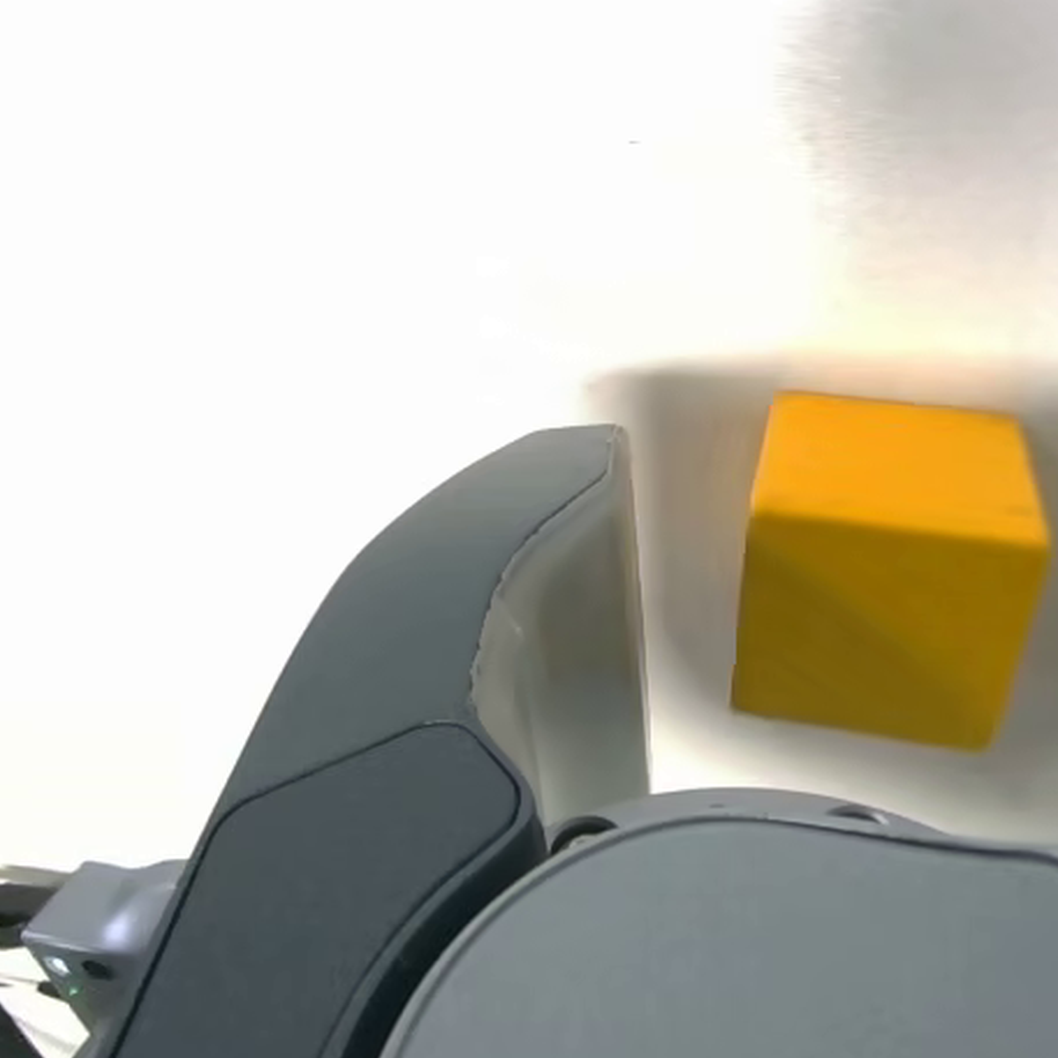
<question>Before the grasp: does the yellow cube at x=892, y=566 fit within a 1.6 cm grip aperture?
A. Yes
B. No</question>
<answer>B. No</answer>
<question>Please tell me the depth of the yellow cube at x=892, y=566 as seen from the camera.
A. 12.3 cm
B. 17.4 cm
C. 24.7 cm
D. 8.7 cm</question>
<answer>A. 12.3 cm</answer>
